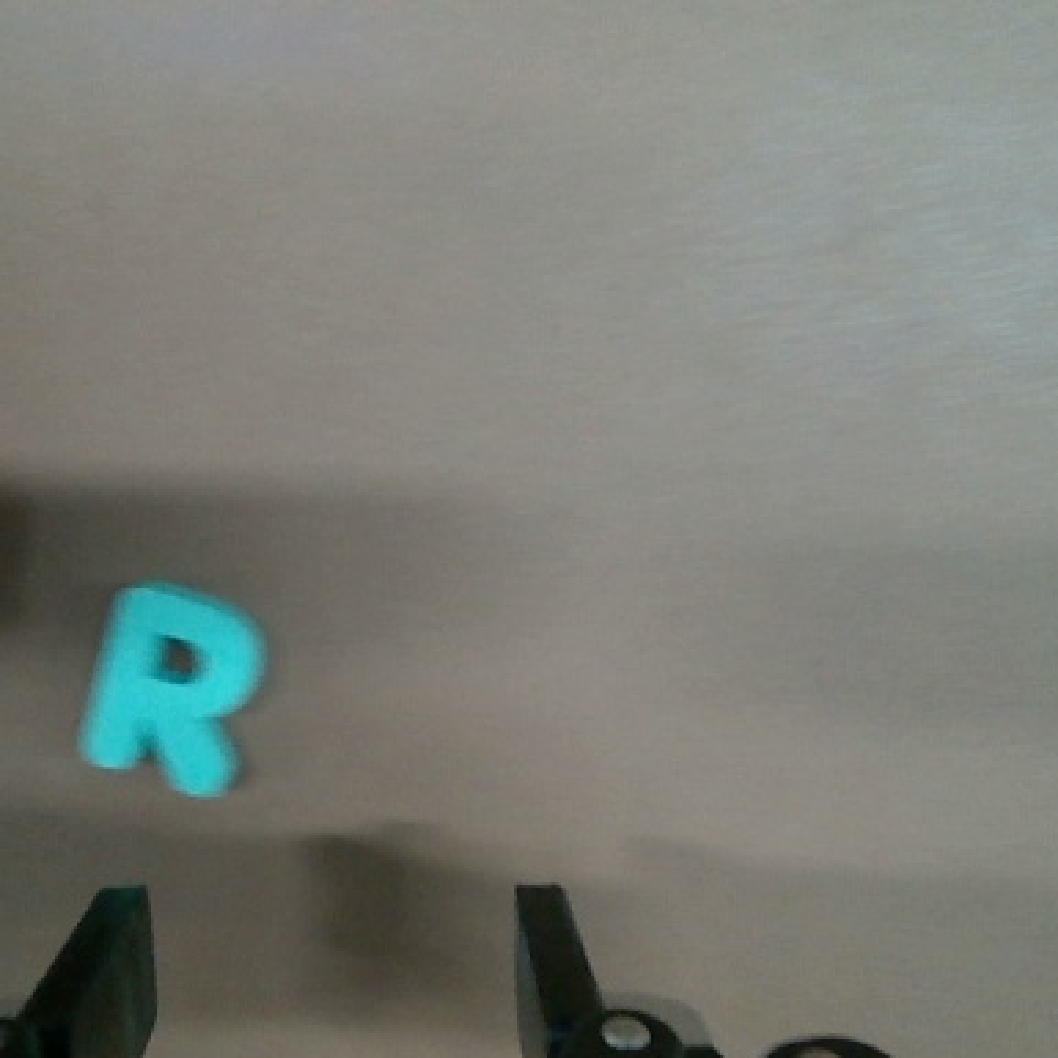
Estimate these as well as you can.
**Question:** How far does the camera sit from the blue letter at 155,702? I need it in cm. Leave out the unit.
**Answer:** 18.4

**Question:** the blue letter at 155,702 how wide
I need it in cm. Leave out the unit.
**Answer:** 2.6

